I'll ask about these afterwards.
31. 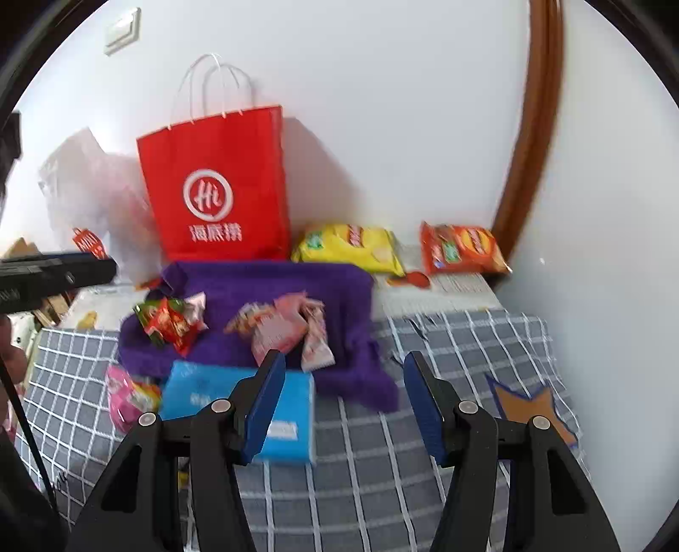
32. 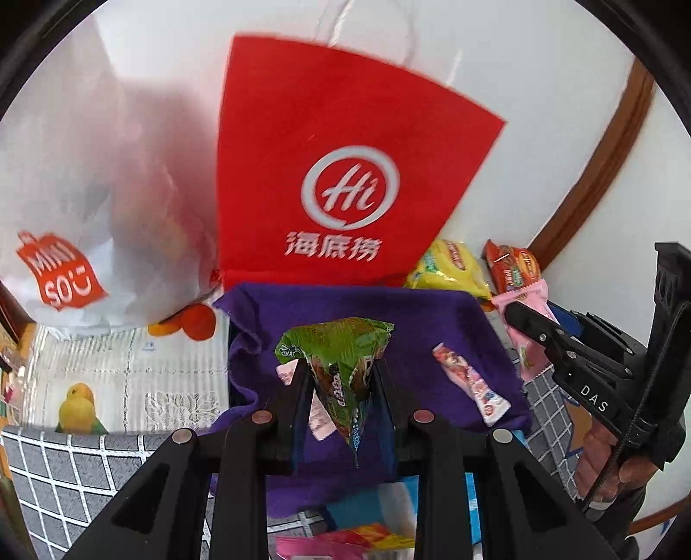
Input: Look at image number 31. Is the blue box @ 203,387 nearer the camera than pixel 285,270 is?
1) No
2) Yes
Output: 2
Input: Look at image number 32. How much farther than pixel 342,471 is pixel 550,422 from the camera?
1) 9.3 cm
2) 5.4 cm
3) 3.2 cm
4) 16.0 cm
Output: 1
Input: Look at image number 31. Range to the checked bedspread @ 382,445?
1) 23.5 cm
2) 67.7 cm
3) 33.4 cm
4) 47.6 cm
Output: 1
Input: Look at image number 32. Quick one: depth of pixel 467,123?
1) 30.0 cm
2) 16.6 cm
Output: 2
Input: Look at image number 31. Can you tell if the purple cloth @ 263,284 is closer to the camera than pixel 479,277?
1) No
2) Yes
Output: 2
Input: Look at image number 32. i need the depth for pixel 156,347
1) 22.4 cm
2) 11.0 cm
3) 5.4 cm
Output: 1
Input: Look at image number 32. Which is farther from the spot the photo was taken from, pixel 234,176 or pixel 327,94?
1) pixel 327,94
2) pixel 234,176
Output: 2
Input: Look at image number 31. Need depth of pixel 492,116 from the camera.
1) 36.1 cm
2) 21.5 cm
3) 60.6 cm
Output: 1
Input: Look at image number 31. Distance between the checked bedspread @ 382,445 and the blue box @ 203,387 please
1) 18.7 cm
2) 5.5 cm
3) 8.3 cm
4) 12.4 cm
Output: 1
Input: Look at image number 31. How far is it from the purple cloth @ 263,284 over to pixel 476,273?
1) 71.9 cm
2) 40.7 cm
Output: 2
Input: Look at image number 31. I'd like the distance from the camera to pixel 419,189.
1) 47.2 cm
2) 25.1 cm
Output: 1
